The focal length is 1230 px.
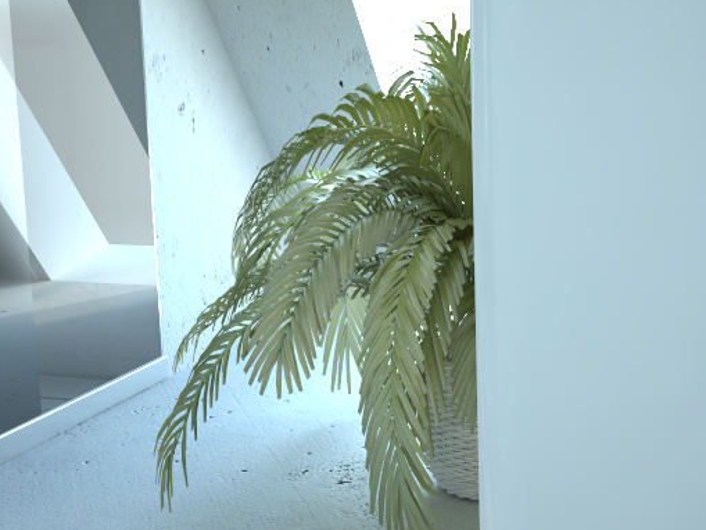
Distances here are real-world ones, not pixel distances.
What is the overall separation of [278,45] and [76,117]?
0.72 meters

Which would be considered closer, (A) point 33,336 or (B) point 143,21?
(A) point 33,336

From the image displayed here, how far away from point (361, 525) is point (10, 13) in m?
1.27

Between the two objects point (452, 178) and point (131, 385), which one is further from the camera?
point (131, 385)

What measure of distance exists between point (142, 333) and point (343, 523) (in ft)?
3.44

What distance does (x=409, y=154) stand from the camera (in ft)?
7.08

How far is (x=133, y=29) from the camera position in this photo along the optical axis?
3004 mm

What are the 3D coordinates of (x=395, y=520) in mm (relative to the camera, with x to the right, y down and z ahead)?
(68, 395, 1922)

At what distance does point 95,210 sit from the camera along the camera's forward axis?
9.50 feet

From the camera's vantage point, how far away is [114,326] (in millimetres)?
2990

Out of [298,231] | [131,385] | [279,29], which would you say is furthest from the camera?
[279,29]

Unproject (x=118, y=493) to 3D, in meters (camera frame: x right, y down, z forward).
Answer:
(-0.45, 0.44, 2.44)

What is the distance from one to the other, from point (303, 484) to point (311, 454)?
17 cm

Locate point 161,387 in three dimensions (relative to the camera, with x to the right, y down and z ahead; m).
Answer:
(-0.47, 0.30, 3.13)

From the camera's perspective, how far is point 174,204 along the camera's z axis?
10.5 ft

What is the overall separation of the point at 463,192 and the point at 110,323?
3.70 feet

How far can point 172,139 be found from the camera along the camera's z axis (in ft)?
10.5

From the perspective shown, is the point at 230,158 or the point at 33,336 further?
the point at 230,158

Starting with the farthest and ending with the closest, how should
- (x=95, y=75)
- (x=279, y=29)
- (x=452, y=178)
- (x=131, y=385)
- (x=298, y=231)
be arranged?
1. (x=279, y=29)
2. (x=131, y=385)
3. (x=95, y=75)
4. (x=452, y=178)
5. (x=298, y=231)

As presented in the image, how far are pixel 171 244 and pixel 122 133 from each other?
1.15ft

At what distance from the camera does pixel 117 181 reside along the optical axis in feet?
9.75

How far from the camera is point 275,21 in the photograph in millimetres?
3281

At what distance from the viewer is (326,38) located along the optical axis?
327 cm
